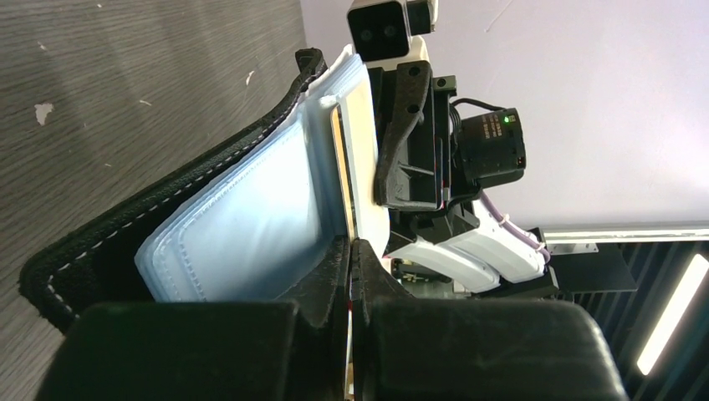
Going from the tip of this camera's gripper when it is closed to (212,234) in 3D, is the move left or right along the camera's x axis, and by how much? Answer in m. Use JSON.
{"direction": "left", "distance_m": 0.034}

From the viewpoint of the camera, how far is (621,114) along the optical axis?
2.174 ft

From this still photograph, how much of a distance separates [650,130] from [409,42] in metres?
0.655

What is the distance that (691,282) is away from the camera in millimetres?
2451

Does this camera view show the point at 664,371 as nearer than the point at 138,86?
No

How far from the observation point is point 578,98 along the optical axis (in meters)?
0.653

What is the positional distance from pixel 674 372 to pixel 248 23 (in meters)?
3.907

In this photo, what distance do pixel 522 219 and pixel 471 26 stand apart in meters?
0.425

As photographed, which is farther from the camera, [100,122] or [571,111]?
[571,111]

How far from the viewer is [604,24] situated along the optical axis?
23.07 inches

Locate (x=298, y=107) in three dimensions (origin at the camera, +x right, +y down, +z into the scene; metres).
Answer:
(-0.020, -0.034, 0.130)

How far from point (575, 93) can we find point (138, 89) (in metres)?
0.700

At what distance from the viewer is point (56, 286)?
69 mm

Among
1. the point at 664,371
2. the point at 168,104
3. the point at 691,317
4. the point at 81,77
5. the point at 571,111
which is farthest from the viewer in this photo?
the point at 664,371

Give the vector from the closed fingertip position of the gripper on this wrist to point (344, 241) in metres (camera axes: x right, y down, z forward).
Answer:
(-0.002, -0.003, -0.011)

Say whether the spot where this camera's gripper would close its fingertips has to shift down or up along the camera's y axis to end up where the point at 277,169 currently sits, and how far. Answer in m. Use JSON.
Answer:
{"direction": "up", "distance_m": 0.029}

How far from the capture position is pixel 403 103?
22.9 centimetres

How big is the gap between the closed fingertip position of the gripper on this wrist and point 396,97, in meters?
0.124

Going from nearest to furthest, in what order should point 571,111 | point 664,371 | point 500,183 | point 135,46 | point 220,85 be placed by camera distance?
1. point 135,46
2. point 220,85
3. point 500,183
4. point 571,111
5. point 664,371

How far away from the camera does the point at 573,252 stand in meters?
0.914

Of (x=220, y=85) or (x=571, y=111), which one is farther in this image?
(x=571, y=111)

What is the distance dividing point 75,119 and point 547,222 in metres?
0.849

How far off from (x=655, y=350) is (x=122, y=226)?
12.742 ft

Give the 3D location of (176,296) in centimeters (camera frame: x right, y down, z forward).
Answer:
(-4.1, 2.1, 8.2)

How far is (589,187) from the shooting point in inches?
29.34

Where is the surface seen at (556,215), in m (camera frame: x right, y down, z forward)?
(0.442, 0.027, 0.786)

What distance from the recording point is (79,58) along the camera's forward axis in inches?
6.53
